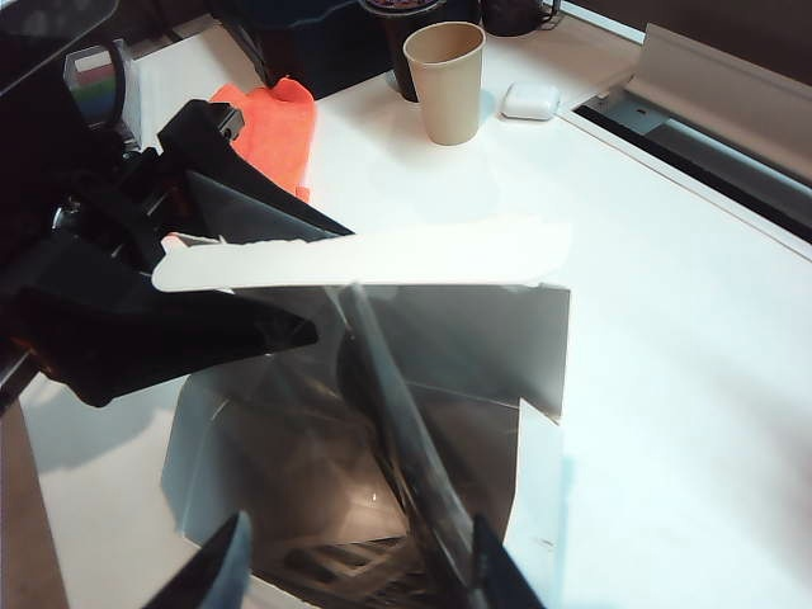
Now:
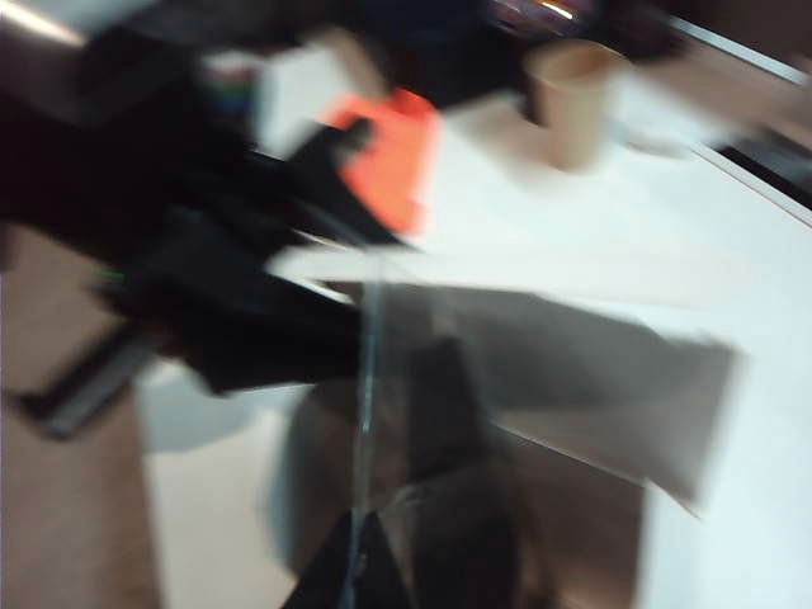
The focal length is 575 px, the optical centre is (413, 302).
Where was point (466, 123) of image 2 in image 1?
[344, 105]
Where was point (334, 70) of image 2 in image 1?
[204, 59]
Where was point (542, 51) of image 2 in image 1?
[406, 27]
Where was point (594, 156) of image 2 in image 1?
[467, 128]
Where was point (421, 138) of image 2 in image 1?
[300, 122]
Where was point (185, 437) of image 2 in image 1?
[78, 451]
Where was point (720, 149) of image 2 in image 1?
[580, 111]
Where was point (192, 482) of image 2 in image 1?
[90, 496]
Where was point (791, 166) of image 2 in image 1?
[643, 122]
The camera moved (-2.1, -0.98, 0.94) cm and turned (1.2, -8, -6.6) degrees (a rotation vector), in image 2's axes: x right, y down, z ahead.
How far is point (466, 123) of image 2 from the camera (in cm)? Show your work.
Same point in image 1: (344, 105)
Lens distortion: small
With the camera's turn undone = (344, 105) rotated by (-1.2, 8, 6.6) degrees = (447, 117)
Parallax in x = 447 - 466 = -19 px
Pixels from centre = 447 - 413 = 34 px
Depth = (focal length · move right - pixels from centre · move ahead) / parallax = (575 · (-2.1) - 34 · 0.94) / (-19) = (-1207.5 - 31.96) / (-19) = -1239.46 / (-19) = 65.2 cm
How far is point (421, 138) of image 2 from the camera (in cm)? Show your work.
Same point in image 1: (300, 122)
Lens distortion: small
With the camera's turn undone = (300, 122) rotated by (-1.2, 8, 6.6) degrees = (402, 131)
Parallax in x = 402 - 421 = -19 px
Pixels from centre = 402 - 413 = -11 px
Depth = (focal length · move right - pixels from centre · move ahead) / parallax = (575 · (-2.1) - (-11) · 0.94) / (-19) = (-1207.5 - (-10.34)) / (-19) = -1197.16 / (-19) = 63.0 cm
